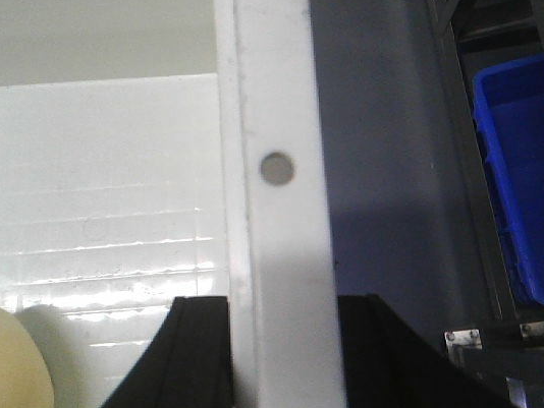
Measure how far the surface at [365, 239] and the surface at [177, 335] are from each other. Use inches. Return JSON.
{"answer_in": 40.0}
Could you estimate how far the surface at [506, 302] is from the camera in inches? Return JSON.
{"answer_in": 40.0}
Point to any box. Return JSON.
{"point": [103, 174]}
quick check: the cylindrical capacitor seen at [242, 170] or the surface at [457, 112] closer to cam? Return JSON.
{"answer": null}
